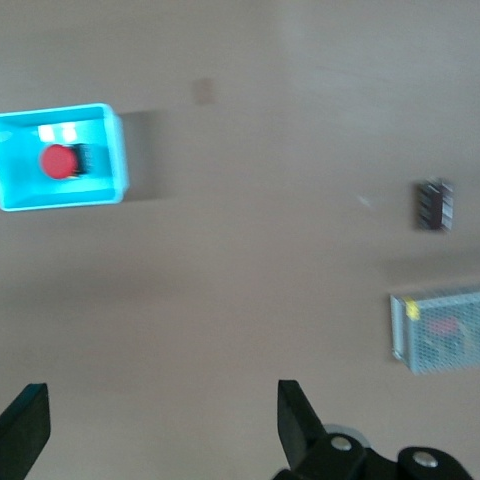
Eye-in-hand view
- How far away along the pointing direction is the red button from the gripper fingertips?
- 27.5 cm
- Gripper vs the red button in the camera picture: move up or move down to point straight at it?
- up
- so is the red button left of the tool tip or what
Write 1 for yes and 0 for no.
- 1
